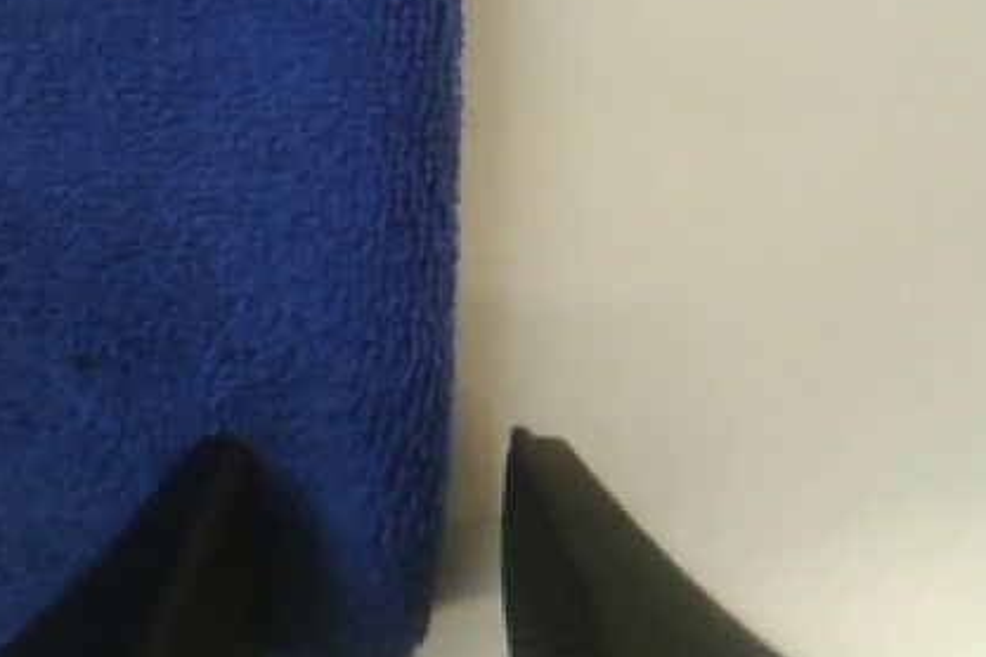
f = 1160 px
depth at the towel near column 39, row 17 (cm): 12.5
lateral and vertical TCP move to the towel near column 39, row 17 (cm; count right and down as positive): -3.6, -4.7
